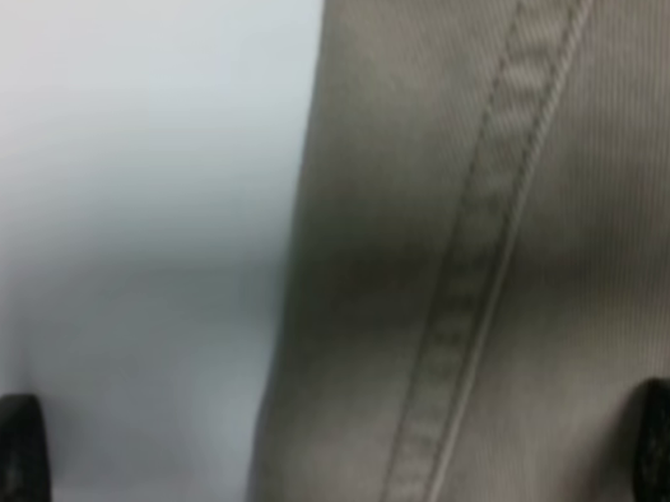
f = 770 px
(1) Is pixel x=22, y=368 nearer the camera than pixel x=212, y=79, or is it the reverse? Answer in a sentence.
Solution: Pixel x=212, y=79 is nearer the lens.
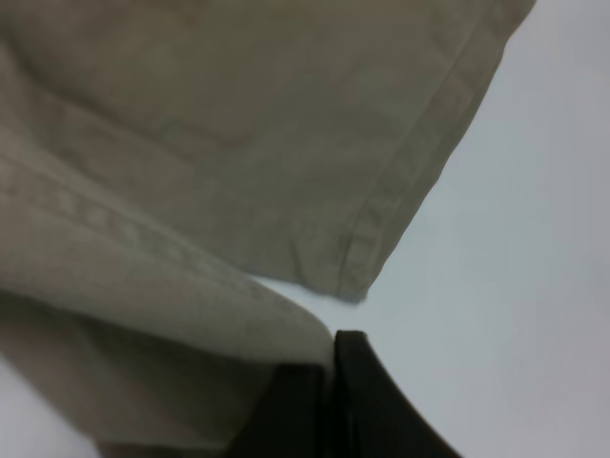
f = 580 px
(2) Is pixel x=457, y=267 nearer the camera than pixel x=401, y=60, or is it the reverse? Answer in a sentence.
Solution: Pixel x=401, y=60 is nearer the lens.
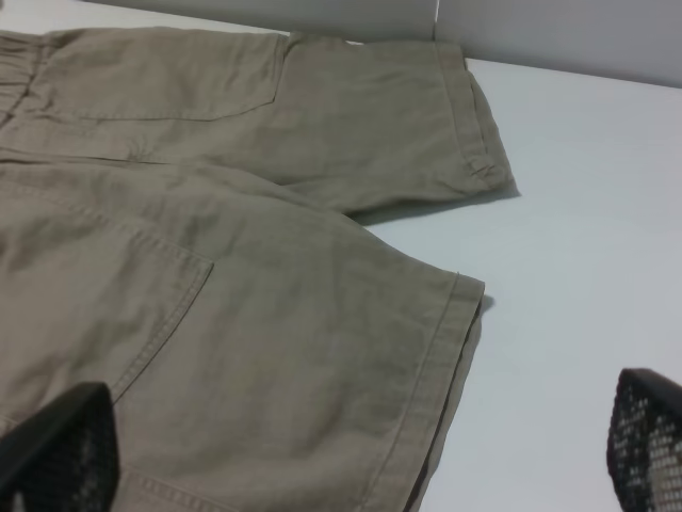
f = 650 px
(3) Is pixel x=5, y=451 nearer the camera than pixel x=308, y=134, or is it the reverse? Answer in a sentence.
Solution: Pixel x=5, y=451 is nearer the lens.
